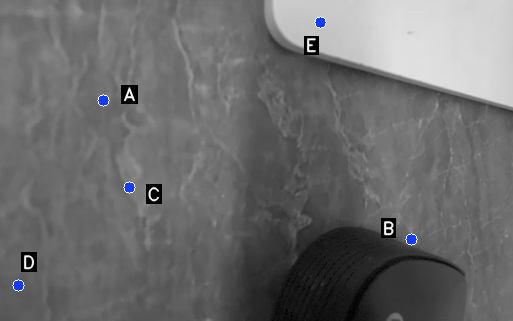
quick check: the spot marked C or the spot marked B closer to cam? spot marked C
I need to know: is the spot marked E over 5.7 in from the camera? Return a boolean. False
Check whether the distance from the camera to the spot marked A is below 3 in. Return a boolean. False
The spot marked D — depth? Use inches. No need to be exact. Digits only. 4
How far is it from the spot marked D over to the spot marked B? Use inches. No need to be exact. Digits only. 5
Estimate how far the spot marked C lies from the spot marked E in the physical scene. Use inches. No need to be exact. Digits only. 3
